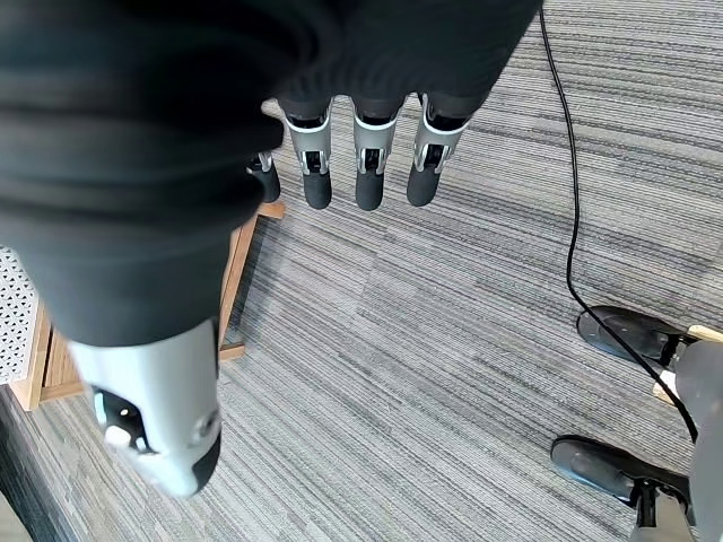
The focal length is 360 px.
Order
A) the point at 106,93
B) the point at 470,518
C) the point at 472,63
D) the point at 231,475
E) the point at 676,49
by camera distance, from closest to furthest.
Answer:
the point at 106,93, the point at 472,63, the point at 676,49, the point at 470,518, the point at 231,475

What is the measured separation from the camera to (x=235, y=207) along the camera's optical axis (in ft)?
0.210

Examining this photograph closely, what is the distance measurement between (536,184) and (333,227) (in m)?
0.382

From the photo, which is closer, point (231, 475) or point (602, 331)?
point (602, 331)

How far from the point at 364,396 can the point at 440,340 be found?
0.665 feet

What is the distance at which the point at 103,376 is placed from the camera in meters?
0.063

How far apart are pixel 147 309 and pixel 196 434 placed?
36 millimetres

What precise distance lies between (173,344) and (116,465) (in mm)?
1579

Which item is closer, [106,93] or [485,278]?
[106,93]

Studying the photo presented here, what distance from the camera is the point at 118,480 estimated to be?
127.4 cm

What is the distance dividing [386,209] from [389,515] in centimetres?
60.8

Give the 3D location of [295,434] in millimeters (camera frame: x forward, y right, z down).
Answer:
(830, -119, 346)

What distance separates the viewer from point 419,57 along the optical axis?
7.7 centimetres

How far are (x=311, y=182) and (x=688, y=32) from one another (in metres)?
0.622

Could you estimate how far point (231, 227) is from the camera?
0.219 ft

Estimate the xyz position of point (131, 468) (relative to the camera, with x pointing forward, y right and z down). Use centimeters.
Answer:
(122.5, -74.2, 62.9)

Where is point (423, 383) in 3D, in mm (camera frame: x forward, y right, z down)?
(666, 143, 183)

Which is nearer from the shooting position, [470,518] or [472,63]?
[472,63]

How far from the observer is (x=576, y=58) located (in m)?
0.533

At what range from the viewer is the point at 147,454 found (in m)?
0.075

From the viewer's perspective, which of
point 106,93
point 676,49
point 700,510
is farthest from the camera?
point 676,49

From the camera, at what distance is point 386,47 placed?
0.071 m

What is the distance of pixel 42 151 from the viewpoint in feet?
0.148
